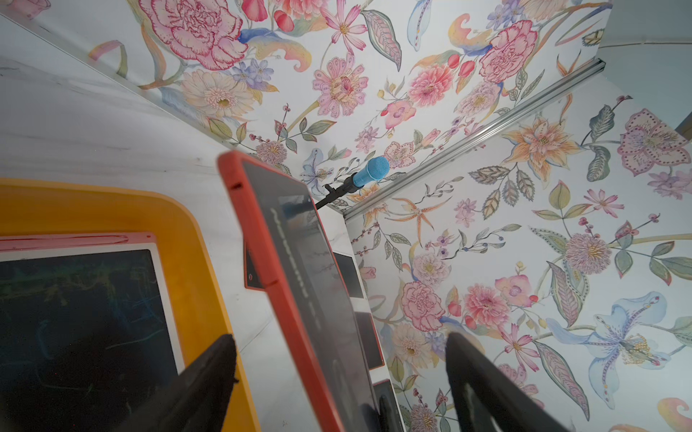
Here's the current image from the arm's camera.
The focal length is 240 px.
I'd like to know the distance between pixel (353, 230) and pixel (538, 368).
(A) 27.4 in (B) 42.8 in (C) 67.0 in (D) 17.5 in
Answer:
(A) 27.4 in
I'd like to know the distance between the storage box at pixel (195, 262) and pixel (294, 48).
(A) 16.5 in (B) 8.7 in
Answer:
(A) 16.5 in
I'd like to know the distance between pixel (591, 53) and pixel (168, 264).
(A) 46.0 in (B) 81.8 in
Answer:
(A) 46.0 in
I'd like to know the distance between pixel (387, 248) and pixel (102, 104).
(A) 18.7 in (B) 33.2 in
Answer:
(B) 33.2 in
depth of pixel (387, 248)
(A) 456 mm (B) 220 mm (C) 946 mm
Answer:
(C) 946 mm
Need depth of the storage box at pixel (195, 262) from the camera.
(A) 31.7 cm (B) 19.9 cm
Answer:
(A) 31.7 cm
